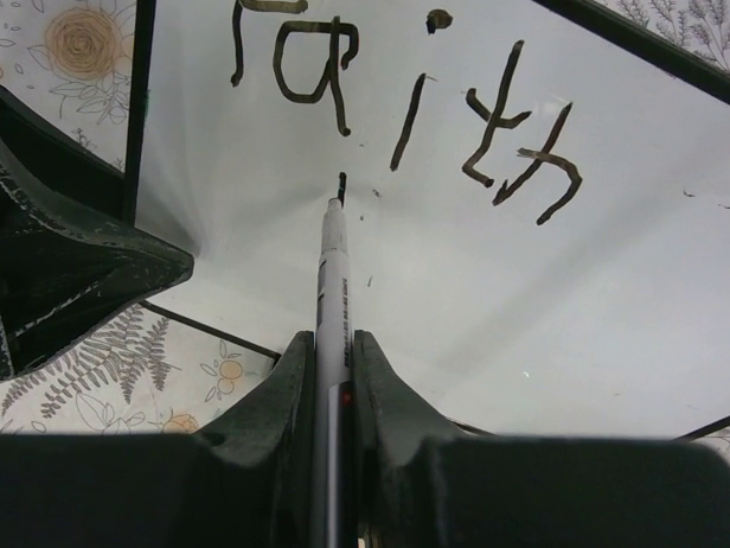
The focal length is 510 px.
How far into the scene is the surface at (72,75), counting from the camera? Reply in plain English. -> Around 27.2 cm.
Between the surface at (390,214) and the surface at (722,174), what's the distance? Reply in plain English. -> 10.7 cm or so.
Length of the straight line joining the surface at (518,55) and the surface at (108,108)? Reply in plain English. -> 22.8 cm
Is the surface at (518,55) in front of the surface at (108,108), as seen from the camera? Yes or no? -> Yes.
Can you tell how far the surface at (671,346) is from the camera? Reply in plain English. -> The depth is 22.3 cm.
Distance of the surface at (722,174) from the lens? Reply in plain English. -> Roughly 16.6 cm.
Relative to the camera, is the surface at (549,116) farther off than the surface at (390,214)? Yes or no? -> No.
